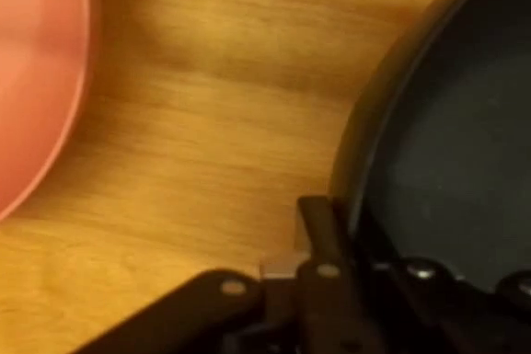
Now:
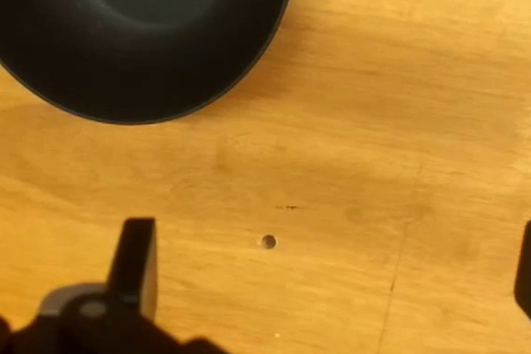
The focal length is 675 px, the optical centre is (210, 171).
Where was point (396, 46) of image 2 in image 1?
[282, 133]
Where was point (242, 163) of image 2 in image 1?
[76, 283]
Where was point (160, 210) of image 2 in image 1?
out of view
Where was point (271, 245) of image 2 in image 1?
out of view
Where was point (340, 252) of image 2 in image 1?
out of view
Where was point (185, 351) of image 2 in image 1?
on the gripper
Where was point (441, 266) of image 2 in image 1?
out of view
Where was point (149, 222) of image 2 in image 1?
on the gripper
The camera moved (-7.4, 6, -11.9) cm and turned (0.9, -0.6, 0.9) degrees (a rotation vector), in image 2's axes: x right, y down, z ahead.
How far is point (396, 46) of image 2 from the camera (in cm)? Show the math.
Same point in image 1: (282, 133)
Lens distortion: small
Without the rotation = (282, 133) rotated by (-0.9, 0.6, -0.9) degrees = (289, 142)
Parallax in x = 289 - 396 = -107 px
Pixels from centre = 289 - 210 = 79 px
Depth = (focal length * move right - pixels from centre * move ahead) / parallax = (675 * (-7.4) - 79 * (-11.9)) / (-107) = (-4995 - (-940.1)) / (-107) = -4054.9 / (-107) = 37.9 cm
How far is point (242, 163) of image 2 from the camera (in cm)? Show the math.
Same point in image 1: (76, 283)
Lens distortion: small
Without the rotation = (76, 283) rotated by (-0.9, 0.6, -0.9) degrees = (85, 296)
Parallax in x = 85 - 242 = -157 px
Pixels from centre = 85 - 210 = -125 px
Depth = (focal length * move right - pixels from centre * move ahead) / parallax = (675 * (-7.4) - (-125) * (-11.9)) / (-157) = (-4995 - 1487.5) / (-157) = -6482.5 / (-157) = 41.3 cm
